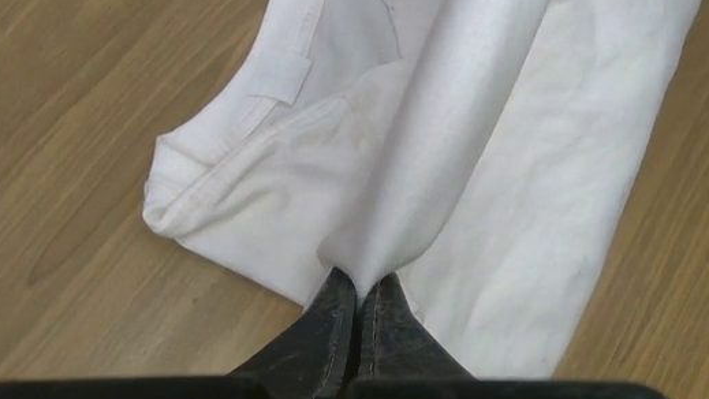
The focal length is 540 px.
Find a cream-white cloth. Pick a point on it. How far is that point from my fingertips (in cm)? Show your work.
Where the fingertips would meet: at (366, 277), depth ~ 14.9 cm
Cream-white cloth: at (316, 142), depth ~ 28.0 cm
Ahead = object depth - fingertip depth = 28.0 - 14.9 = 13.1 cm
Right of the fingertips ~ -3.2 cm
Down from the fingertips ~ -5.6 cm
Total distance = sqrt(ahead**2 + right**2 + down**2) = sqrt(13.1**2 + (-3.2)**2 + (-5.6)**2) = 14.6 cm
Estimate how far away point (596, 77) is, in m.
0.233
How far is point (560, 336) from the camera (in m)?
0.229
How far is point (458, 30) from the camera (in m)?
0.138
